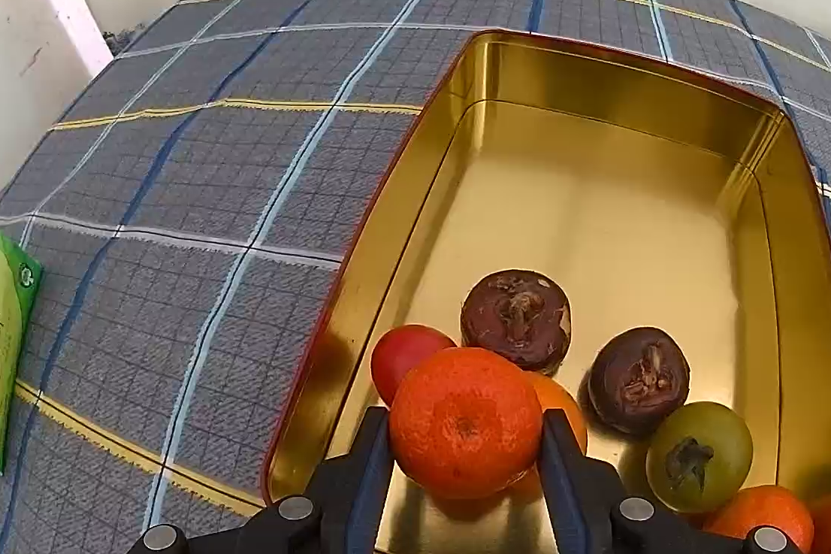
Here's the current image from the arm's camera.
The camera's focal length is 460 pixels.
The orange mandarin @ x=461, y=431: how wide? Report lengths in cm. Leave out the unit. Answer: 3.8
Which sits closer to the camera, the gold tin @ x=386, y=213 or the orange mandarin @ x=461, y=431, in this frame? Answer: orange mandarin
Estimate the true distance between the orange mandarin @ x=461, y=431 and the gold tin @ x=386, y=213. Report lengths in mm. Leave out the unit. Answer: 87
